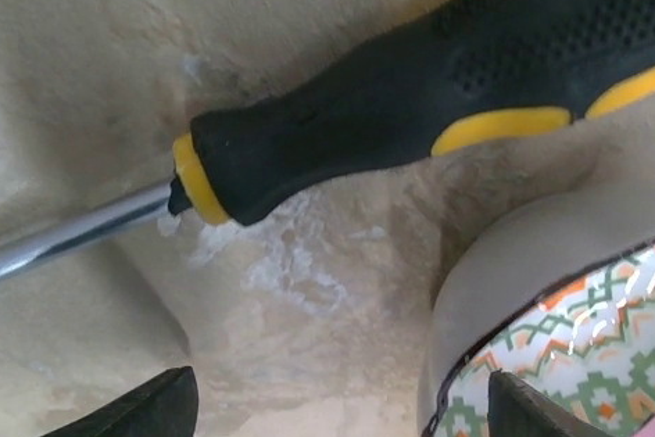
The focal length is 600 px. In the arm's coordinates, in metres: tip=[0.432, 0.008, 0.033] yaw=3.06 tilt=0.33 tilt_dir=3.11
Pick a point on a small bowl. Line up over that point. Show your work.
Small bowl: at (618, 292)
Spot straight below the gripper: (318, 321)
Offset right in the image ≈ 0.084 m
Offset up in the image ≈ 0.000 m
Image right, in the arm's axes = (cos(yaw), sin(yaw)) = (cos(3.06), sin(3.06)) = (-0.997, 0.082)
Image up, in the arm's axes = (-sin(yaw), cos(yaw)) = (-0.082, -0.997)
Move = offset right × image right + offset up × image up = 0.084 × (-0.997, 0.082) + 0.000 × (-0.082, -0.997) = (-0.084, 0.007) m
Goal = tip + move = (0.432, 0.008) + (-0.084, 0.007) = (0.348, 0.015) m
Length of the move = √((-0.084)² + 0.007²) = 0.084 m
Already lined up (within 0.02 m)? 0.084 ≥ 0.02, so no
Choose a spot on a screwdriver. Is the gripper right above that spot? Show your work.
Screwdriver: at (584, 22)
Spot straight below the gripper: (318, 321)
Offset right in the image ≈ 0.038 m
Offset up in the image ≈ 0.087 m
Image right, in the arm's axes = (cos(yaw), sin(yaw)) = (cos(3.06), sin(3.06)) = (-0.997, 0.082)
Image up, in the arm's axes = (-sin(yaw), cos(yaw)) = (-0.082, -0.997)
Move = offset right × image right + offset up × image up = 0.038 × (-0.997, 0.082) + 0.087 × (-0.082, -0.997) = (-0.045, -0.084) m
Goal = tip + move = (0.432, 0.008) + (-0.045, -0.084) = (0.387, -0.076) m
Length of the move = √((-0.045)² + (-0.084)²) = 0.095 m
Lined up (within 0.02 m)? 0.095 ≥ 0.02, so no
